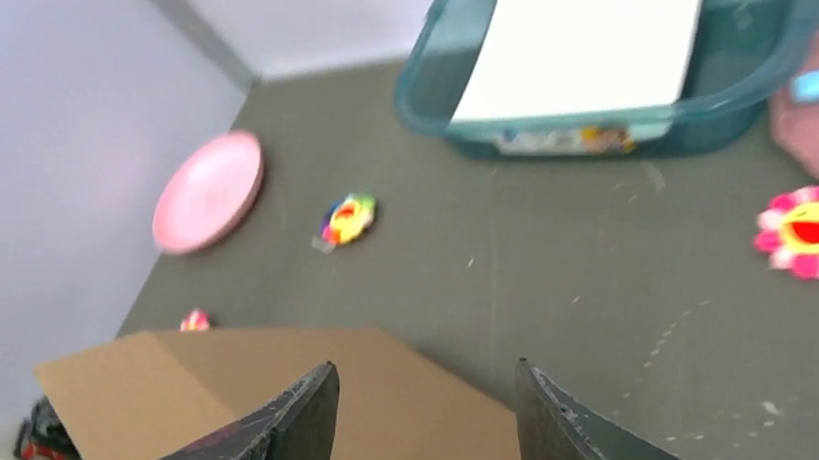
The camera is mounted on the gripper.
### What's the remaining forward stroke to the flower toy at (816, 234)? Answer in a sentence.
To be level with the flower toy at (816, 234), the gripper must still advance 19.2 cm.

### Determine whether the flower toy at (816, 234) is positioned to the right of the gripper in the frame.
yes

